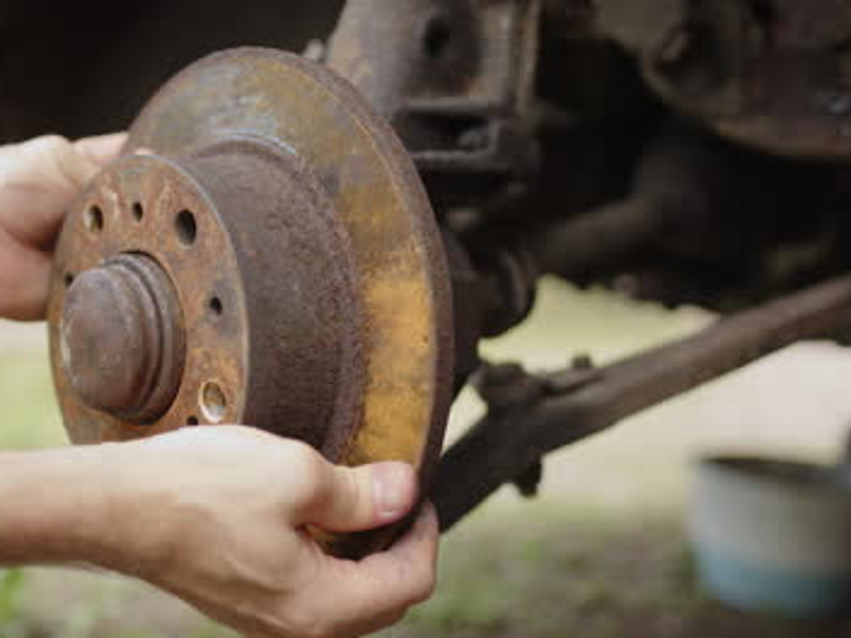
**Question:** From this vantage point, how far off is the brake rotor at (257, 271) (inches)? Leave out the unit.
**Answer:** 34.7

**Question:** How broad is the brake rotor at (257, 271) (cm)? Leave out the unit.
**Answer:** 22.0

